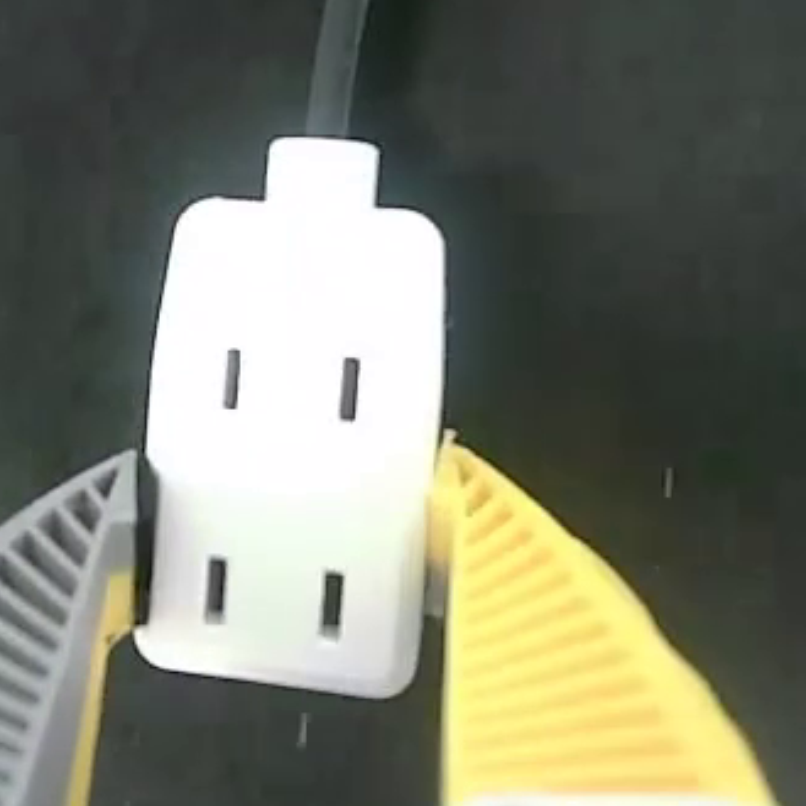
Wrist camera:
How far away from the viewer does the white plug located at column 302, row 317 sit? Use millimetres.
113 millimetres

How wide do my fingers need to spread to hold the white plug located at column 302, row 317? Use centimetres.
2.9 centimetres

